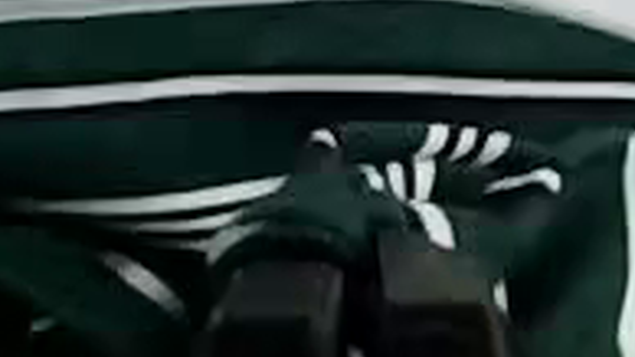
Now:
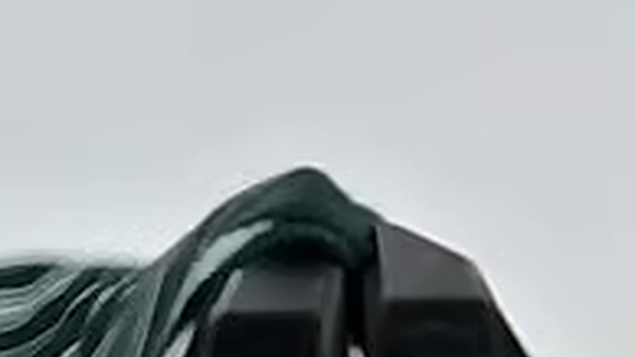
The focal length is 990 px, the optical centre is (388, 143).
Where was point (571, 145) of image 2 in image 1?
out of view
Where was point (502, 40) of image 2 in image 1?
out of view
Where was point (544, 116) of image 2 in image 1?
out of view
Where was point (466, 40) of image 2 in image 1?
out of view
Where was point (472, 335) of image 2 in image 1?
on the gripper
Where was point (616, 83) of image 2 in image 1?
out of view
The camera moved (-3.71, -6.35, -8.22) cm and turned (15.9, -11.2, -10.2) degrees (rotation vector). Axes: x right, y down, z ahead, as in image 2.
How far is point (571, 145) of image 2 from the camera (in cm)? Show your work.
In image 1: out of view, so can't triangulate
Depth ≈ 37.3 cm
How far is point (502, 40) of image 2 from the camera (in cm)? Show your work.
In image 1: out of view, so can't triangulate
Depth ≈ 42.1 cm
